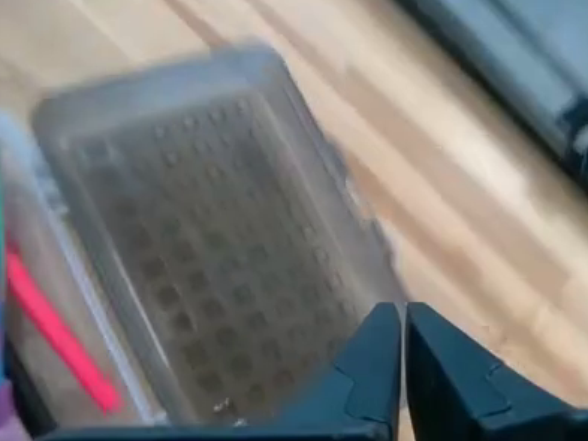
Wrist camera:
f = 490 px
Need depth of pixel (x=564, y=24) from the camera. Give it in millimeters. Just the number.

1677

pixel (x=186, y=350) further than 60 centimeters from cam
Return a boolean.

False

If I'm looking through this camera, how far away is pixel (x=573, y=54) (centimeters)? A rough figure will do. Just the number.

164

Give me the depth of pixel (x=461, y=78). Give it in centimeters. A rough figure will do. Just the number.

38

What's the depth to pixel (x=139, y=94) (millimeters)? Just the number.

299

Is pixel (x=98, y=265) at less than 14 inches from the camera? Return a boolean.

True

